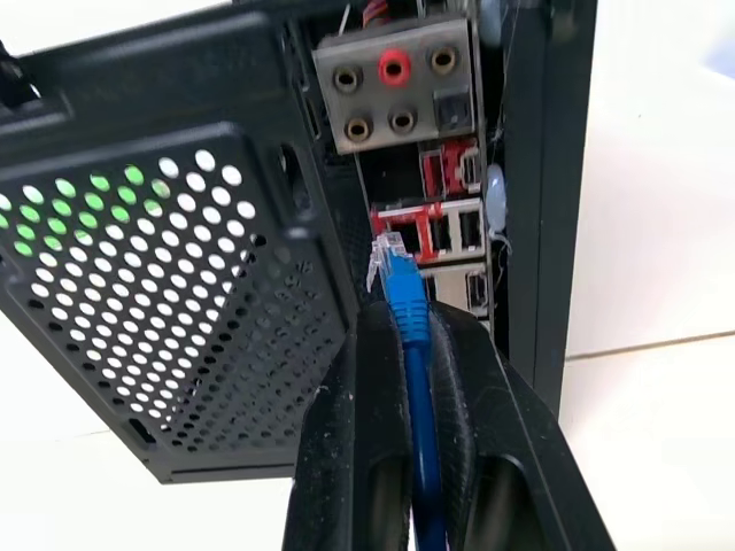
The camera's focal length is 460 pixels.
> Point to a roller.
I can't spot any roller.
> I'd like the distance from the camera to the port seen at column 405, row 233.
13.4 cm
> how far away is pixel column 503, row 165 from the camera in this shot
12.0 cm
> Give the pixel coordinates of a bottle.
The camera can't see the bottle from here.
